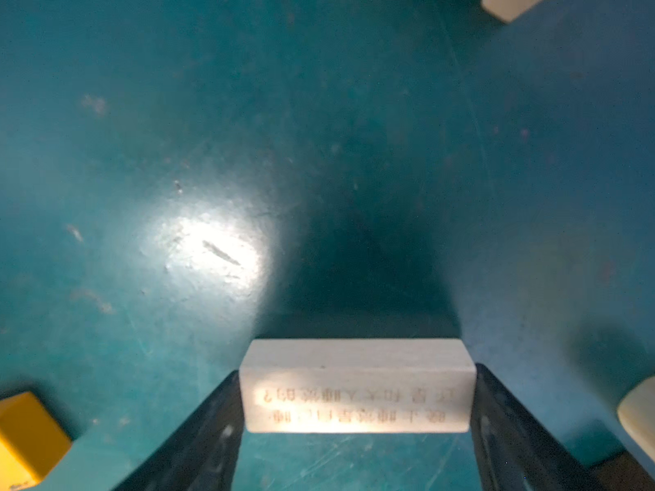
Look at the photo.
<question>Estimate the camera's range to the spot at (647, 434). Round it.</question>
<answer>9 centimeters</answer>
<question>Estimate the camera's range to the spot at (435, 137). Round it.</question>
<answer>8 centimeters</answer>
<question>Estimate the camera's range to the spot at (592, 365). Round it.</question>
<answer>10 centimeters</answer>
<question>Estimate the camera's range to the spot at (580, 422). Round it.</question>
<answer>11 centimeters</answer>
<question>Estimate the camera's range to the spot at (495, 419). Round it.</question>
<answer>8 centimeters</answer>
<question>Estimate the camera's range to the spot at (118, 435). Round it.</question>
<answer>13 centimeters</answer>
